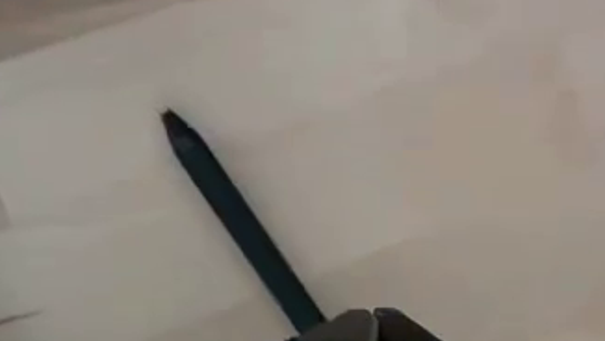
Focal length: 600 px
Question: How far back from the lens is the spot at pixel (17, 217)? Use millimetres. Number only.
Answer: 177

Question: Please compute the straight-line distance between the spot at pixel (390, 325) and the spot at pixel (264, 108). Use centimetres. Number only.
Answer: 10.9

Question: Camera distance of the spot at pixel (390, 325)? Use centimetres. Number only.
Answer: 9.4

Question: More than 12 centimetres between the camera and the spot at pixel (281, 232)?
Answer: yes

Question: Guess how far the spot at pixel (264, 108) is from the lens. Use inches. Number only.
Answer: 7.5

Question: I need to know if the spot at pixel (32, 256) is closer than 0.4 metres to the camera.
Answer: yes

